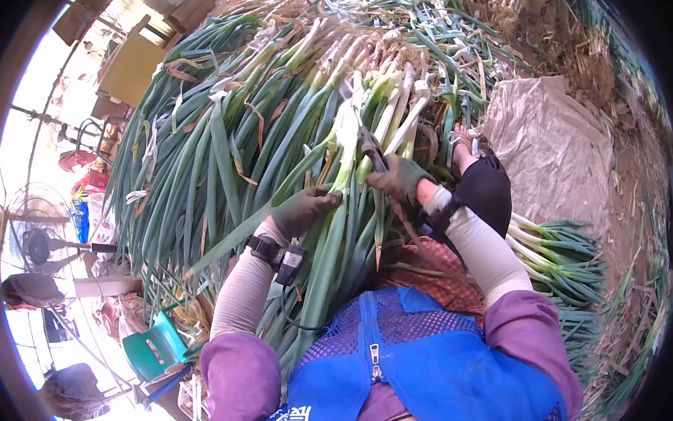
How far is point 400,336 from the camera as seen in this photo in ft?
0.779

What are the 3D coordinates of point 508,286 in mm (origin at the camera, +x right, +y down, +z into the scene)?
(265, 114, 262)

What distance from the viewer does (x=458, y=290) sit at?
403 mm

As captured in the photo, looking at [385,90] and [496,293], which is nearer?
[496,293]

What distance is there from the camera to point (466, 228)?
1.056 feet

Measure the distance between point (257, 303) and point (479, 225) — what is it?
38.5 cm

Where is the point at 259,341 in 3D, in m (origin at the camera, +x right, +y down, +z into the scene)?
(-0.114, 0.189, 0.278)

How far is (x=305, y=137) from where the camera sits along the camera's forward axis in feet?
1.771

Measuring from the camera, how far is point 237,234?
45.0cm

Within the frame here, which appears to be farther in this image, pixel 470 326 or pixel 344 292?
pixel 344 292

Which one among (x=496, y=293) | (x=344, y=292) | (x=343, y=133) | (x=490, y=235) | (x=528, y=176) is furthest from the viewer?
(x=528, y=176)

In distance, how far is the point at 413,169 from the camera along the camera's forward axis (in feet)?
1.226

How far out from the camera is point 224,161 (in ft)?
1.455

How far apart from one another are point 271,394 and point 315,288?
18.3 centimetres

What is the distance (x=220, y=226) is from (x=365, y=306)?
0.385 m

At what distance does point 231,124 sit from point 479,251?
0.598 metres

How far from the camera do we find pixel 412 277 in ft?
1.560

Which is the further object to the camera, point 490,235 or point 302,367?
point 490,235

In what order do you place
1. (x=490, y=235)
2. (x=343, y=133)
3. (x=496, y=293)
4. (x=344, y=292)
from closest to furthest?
(x=496, y=293) → (x=490, y=235) → (x=344, y=292) → (x=343, y=133)

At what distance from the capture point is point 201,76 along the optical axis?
0.490 meters

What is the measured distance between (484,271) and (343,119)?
0.454 m

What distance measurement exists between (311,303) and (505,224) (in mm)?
436

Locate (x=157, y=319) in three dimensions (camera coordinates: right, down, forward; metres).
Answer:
(-1.030, 0.607, 0.875)
